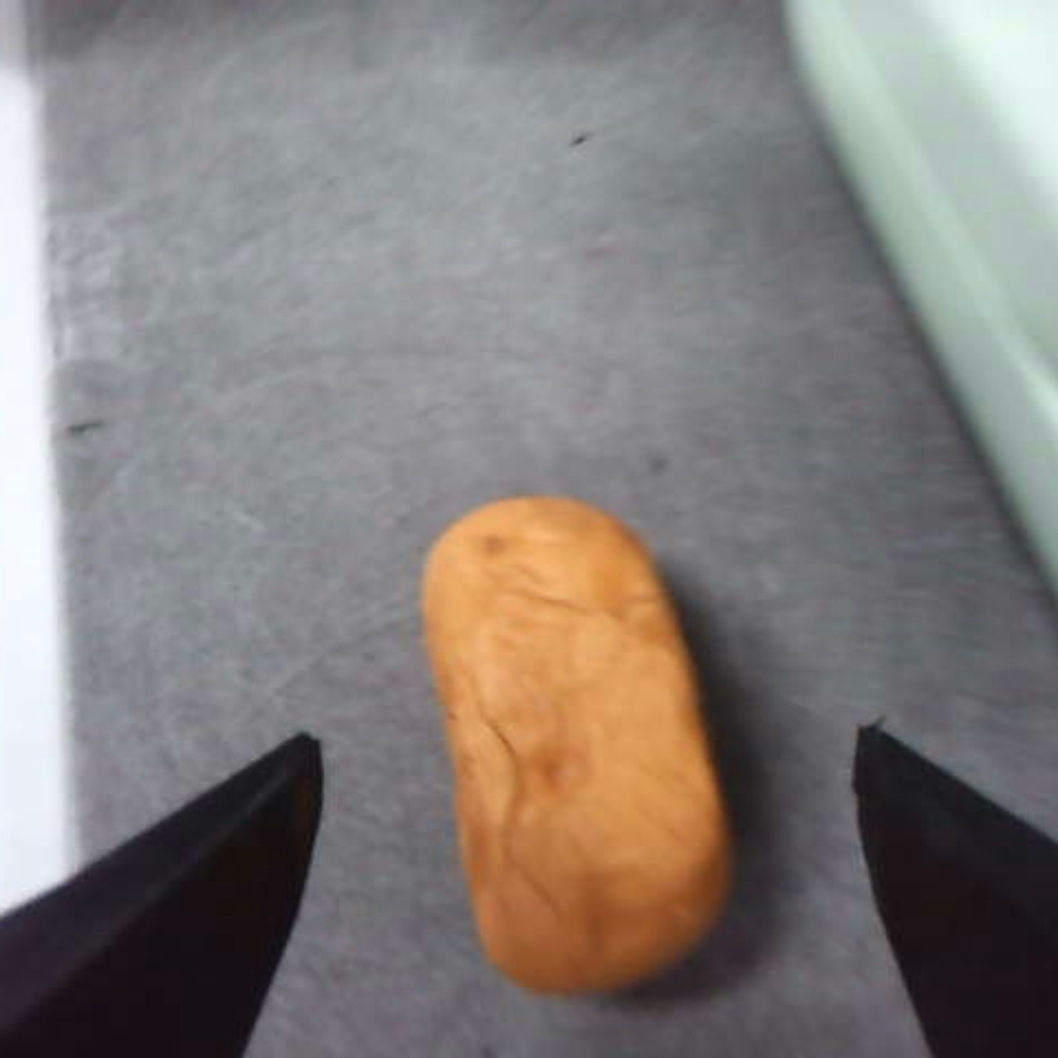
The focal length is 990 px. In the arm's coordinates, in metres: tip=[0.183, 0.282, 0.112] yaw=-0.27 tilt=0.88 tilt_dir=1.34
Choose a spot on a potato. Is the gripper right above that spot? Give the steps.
Potato: pixel (571, 739)
Going straight down, the gripper lands at: (599, 843)
Offset right in the image ~ -0.006 m
Offset up in the image ~ 0.017 m
Image right, in the arm's axes = (cos(yaw), sin(yaw)) = (cos(-0.27), sin(-0.27)) = (0.964, -0.267)
Image up, in the arm's axes = (-sin(yaw), cos(yaw)) = (0.267, 0.964)
Move = offset right * image right + offset up * image up = -0.006 * (0.964, -0.267) + 0.017 * (0.267, 0.964) = (-0.001, 0.018) m
Goal = tip + move = (0.183, 0.282) + (-0.001, 0.018) = (0.182, 0.300) m
Length of the move = sqrt((-0.001)**2 + 0.018**2) = 0.018 m
Lined up (within 0.02 m)? 0.018 < 0.02, so yes
